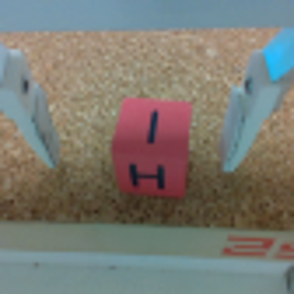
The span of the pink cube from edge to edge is 3.1 centimetres.
